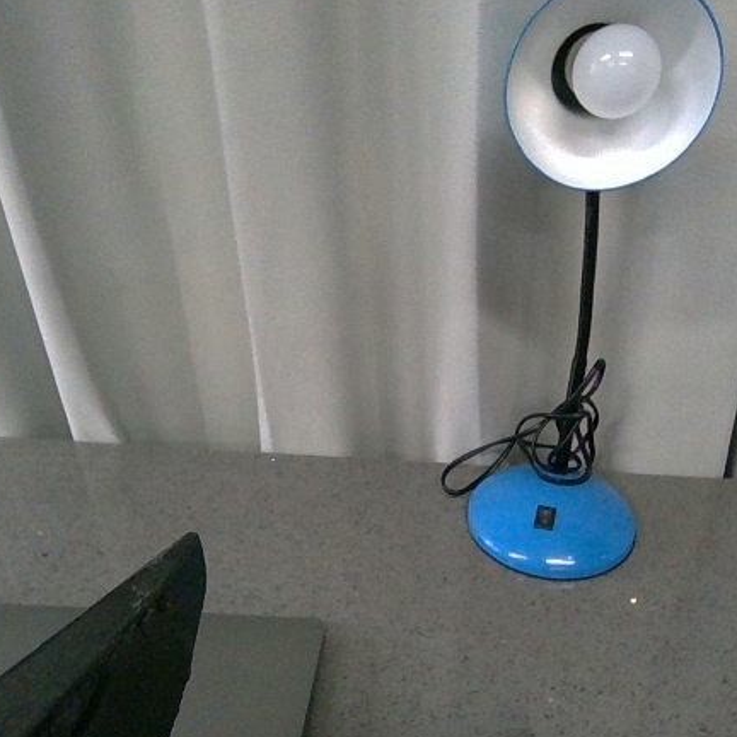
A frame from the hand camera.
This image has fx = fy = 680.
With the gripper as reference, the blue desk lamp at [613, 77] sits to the right.
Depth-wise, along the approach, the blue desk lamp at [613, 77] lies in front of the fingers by 32.9 centimeters.
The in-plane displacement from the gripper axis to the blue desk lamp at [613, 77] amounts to 9.8 centimeters right and 3.8 centimeters up.
